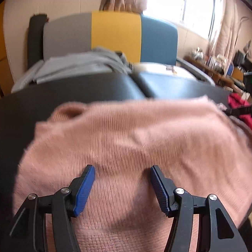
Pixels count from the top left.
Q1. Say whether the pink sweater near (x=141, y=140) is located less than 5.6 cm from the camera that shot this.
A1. no

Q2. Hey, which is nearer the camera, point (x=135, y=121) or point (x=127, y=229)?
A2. point (x=127, y=229)

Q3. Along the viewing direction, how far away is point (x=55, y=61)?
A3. 58.0 cm

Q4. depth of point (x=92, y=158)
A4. 12.3 cm

